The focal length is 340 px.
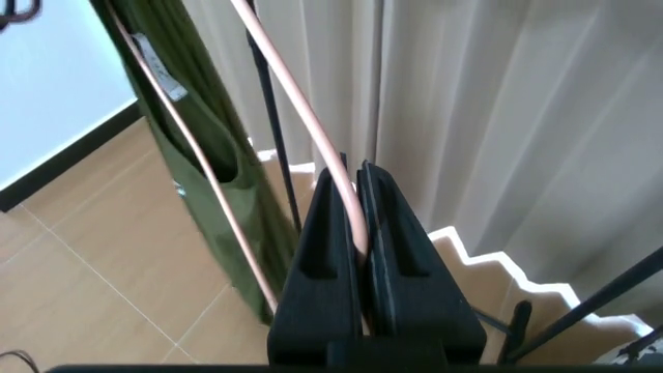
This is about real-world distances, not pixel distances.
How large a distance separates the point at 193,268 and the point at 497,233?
1034mm

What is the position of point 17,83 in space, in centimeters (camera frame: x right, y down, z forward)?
(-119.1, -39.9, 125.0)

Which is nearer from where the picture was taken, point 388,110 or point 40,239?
point 388,110

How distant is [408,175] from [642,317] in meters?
0.778

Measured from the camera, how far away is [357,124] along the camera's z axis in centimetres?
96.7

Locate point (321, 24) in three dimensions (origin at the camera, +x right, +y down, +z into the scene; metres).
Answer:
(-0.023, -0.371, 0.757)

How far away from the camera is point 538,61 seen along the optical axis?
60.9cm

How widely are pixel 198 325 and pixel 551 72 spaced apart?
116.9 centimetres

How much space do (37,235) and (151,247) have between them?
0.505m

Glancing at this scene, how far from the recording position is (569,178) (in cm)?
74.5

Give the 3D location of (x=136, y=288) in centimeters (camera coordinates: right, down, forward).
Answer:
(-68.9, 35.2, 117.4)

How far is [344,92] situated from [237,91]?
1.443 feet

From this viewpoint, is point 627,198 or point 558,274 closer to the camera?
point 627,198

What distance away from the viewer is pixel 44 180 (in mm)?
1466

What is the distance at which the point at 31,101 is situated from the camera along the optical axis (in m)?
1.313

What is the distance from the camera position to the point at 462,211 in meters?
1.041

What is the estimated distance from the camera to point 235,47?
982mm

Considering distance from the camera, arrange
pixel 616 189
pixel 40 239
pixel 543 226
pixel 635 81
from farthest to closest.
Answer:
pixel 40 239
pixel 543 226
pixel 616 189
pixel 635 81

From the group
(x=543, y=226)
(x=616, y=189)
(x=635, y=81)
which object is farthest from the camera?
(x=543, y=226)

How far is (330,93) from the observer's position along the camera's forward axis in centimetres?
90.2

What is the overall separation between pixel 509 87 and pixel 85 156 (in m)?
1.758

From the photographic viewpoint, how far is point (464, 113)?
77.1 cm
